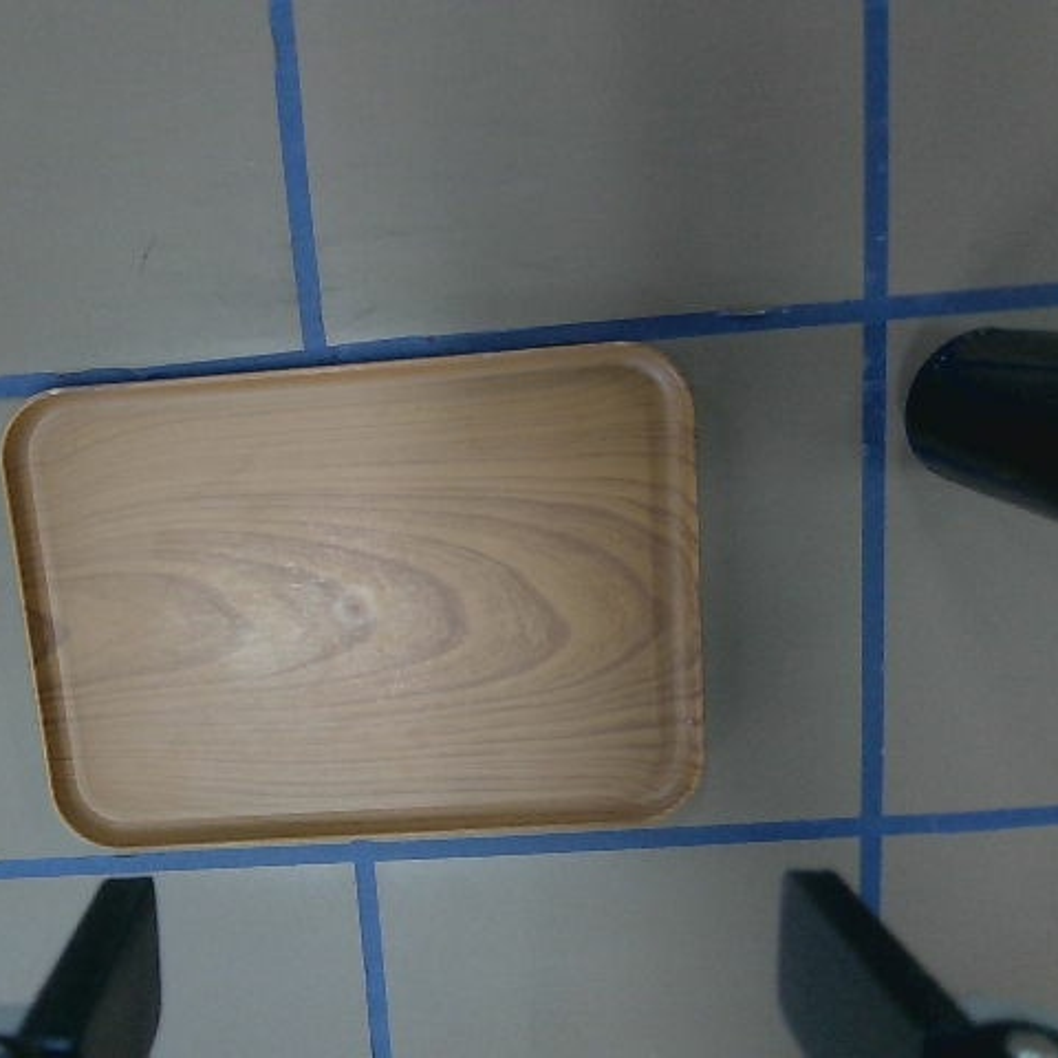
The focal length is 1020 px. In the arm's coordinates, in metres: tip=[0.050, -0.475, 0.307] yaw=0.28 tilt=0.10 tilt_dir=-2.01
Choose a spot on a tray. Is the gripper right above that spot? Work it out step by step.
Tray: pixel (364, 600)
Spot straight below the gripper: (456, 536)
Error right in the image ≈ -0.042 m
Error up in the image ≈ -0.031 m
Image right, in the arm's axes = (cos(yaw), sin(yaw)) = (cos(0.28), sin(0.28)) = (0.961, 0.276)
Image up, in the arm's axes = (-sin(yaw), cos(yaw)) = (-0.276, 0.961)
Move = error right * image right + error up * image up = -0.042 * (0.961, 0.276) + (-0.031) * (-0.276, 0.961) = (-0.032, -0.041) m
Target = tip + move = (0.050, -0.475) + (-0.032, -0.041) = (0.018, -0.516) m
Length of the move = sqrt((-0.032)^2 + (-0.041)^2) = 0.052 m
Lined up (within 0.02 m)? 0.052 >= 0.02, so no
